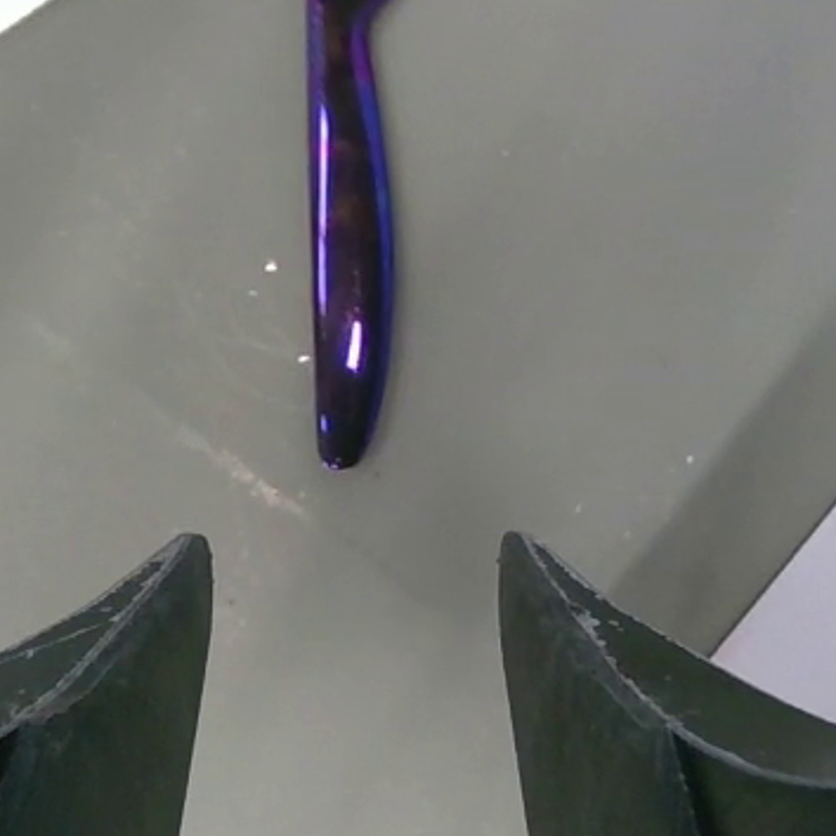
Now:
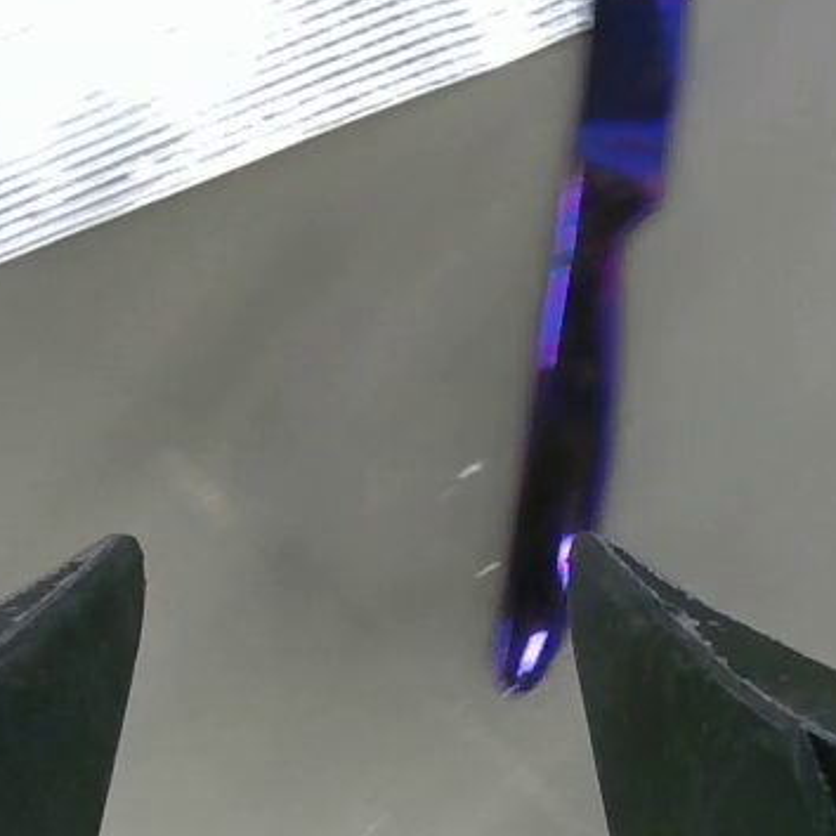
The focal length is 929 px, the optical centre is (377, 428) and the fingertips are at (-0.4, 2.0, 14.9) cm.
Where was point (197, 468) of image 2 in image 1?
[31, 316]
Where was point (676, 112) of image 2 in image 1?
out of view
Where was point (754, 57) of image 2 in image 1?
out of view
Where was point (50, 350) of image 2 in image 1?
out of view
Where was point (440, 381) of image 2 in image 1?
[227, 193]
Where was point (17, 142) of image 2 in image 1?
out of view
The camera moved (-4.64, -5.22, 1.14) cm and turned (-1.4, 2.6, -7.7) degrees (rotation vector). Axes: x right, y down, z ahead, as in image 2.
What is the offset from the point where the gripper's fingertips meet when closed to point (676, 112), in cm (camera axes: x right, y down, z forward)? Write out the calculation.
Match in image 1: out of view, so can't triangulate
Depth ≈ 17.9 cm
Right of the camera = (x - centre x) · depth / focal length = (676 - 377) · 17.9 / 929 = 5.8 cm
Down from the camera = (y - centre y) · depth / focal length = (112 - 428) · 17.9 / 929 = -6.1 cm
Offset = (right, down, depth) - fingertips = (5.8, -6.1, 17.9) - (-0.4, 2.0, 14.9) = (6.2, -8.1, 3.0) cm
Between the fingers? no
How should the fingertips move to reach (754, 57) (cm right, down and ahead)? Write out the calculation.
Match in image 1: out of view, so can't triangulate
Depth ≈ 17.7 cm
Right of the camera = (x - centre x) · depth / focal length = (754 - 377) · 17.7 / 929 = 7.2 cm
Down from the camera = (y - centre y) · depth / focal length = (57 - 428) · 17.7 / 929 = -7.1 cm
Offset = (right, down, depth) - fingertips = (7.2, -7.1, 17.7) - (-0.4, 2.0, 14.9) = (7.6, -9.1, 2.8) cm
Between the fingers? no
